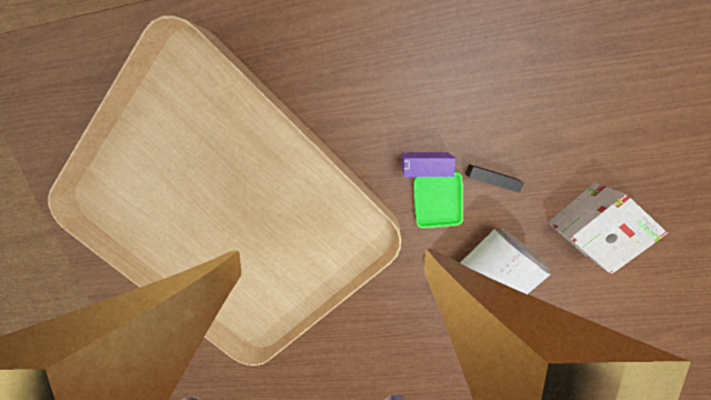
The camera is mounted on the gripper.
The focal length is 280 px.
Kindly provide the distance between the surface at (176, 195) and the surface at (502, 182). about 42.7 cm
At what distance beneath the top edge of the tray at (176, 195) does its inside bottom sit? about 3.3 cm
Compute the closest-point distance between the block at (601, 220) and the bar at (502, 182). about 6.7 cm
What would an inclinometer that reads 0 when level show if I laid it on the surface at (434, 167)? about 0 degrees
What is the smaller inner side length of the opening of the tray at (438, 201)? about 5.3 cm
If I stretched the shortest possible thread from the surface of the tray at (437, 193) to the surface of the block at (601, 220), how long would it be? about 10.8 cm
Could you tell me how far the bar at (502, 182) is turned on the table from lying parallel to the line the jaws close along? about 16 degrees
